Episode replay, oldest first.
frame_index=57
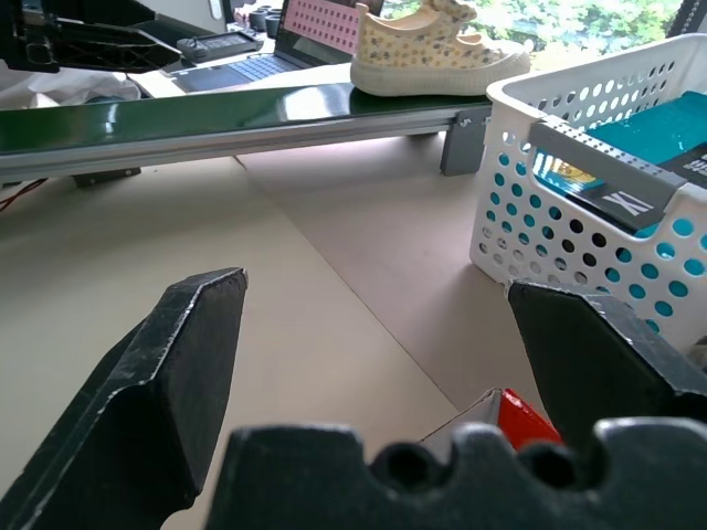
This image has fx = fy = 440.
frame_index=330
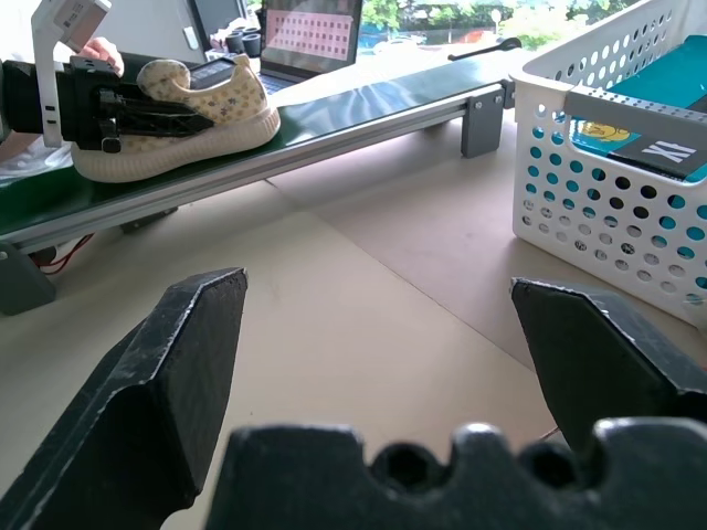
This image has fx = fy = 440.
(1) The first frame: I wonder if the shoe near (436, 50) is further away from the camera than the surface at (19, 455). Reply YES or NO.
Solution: YES.
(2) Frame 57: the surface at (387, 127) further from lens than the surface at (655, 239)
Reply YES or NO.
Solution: YES.
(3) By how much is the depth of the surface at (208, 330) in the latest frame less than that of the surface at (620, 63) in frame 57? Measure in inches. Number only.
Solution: 9
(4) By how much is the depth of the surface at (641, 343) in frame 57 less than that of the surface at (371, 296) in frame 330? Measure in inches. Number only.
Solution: 10
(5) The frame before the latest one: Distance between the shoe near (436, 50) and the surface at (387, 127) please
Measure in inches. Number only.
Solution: 3
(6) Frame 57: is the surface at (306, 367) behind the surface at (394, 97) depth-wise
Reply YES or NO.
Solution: NO.
